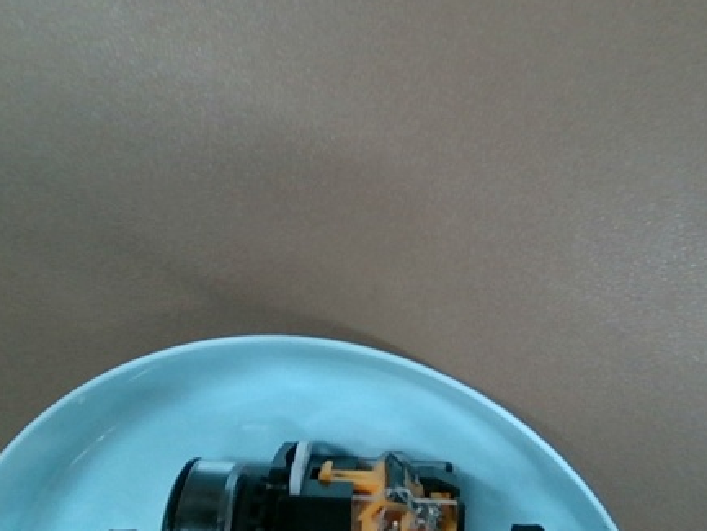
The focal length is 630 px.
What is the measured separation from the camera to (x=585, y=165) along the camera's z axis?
6.16 inches

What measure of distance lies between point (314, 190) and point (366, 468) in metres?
0.071

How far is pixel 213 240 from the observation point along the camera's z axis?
16.7 centimetres

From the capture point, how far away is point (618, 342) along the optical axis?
158 mm

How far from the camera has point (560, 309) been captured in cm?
15.9

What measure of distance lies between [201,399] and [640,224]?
4.76 inches

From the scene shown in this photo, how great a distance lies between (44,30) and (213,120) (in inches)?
1.99

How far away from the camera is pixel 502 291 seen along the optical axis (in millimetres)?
160

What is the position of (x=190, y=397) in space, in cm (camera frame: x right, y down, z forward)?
(-4.3, 3.5, 16.5)

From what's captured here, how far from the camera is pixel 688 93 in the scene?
0.153m

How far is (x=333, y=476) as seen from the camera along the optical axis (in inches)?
5.90

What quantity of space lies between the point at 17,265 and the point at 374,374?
0.102 meters

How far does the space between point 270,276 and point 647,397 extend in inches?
4.01

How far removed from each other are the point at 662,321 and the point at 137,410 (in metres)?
0.137

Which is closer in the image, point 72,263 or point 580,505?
point 580,505

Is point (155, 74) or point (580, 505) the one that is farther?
point (155, 74)

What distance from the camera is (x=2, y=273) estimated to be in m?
0.174

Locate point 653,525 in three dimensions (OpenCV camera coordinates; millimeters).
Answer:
(78, 68, 159)

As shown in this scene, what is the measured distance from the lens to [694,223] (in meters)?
0.154

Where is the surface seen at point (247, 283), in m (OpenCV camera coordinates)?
(-0.028, 0.005, 0.167)
